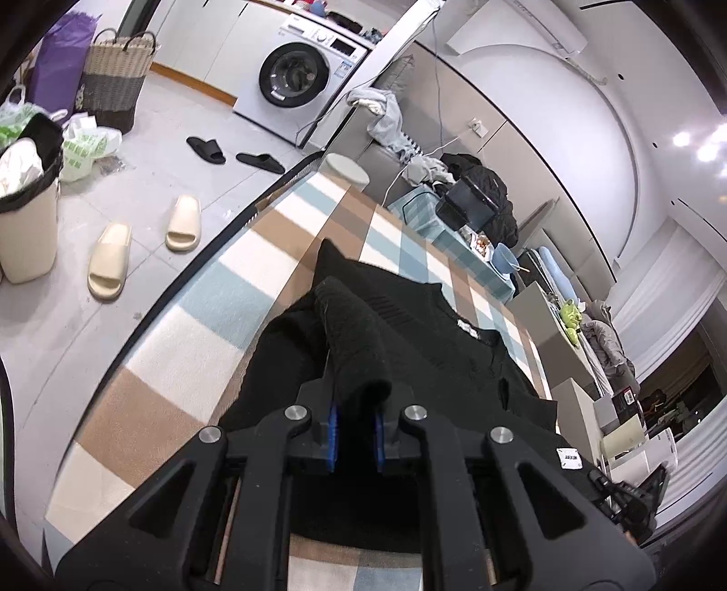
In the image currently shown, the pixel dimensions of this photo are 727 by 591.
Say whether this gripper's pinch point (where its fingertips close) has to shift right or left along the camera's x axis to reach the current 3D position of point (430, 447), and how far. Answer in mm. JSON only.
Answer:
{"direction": "right", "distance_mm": 20}

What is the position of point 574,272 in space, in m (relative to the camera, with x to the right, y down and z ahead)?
(3.090, -0.220, 3.103)

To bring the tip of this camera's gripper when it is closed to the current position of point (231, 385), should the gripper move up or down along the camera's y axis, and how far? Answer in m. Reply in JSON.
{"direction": "down", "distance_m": 0.040}

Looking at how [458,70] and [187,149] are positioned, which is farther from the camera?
[458,70]

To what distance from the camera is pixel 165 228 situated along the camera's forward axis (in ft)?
2.82

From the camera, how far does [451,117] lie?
7.664 ft

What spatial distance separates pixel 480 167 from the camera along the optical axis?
200.4 centimetres

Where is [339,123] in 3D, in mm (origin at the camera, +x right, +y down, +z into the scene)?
(-122, -1201, 1810)

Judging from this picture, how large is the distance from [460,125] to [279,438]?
120.34 inches

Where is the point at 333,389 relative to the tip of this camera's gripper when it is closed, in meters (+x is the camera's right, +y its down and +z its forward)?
(-0.008, 0.002, -0.034)

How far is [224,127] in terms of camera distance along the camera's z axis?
1.63 metres

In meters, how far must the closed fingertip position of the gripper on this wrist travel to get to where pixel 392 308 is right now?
0.23

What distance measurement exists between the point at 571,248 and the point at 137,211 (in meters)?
4.29

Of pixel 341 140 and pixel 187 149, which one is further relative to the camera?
pixel 341 140

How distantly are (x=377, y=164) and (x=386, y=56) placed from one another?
3.018ft

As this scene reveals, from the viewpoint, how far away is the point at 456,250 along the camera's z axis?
1.29 m

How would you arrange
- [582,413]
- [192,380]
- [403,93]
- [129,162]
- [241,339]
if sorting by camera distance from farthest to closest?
1. [403,93]
2. [129,162]
3. [582,413]
4. [241,339]
5. [192,380]

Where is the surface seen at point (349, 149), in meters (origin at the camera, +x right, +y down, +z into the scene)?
(-0.044, -0.964, 1.805)

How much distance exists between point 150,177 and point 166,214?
27.7cm

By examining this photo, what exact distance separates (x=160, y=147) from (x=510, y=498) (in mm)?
1719

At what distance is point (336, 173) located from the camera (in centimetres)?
158.7

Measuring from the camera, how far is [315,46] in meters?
1.54

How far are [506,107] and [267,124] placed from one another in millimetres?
2384

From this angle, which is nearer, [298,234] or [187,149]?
[298,234]

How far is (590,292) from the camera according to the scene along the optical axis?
323.2 cm

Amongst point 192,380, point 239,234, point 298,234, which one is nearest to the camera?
point 192,380

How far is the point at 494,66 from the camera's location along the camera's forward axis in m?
1.95
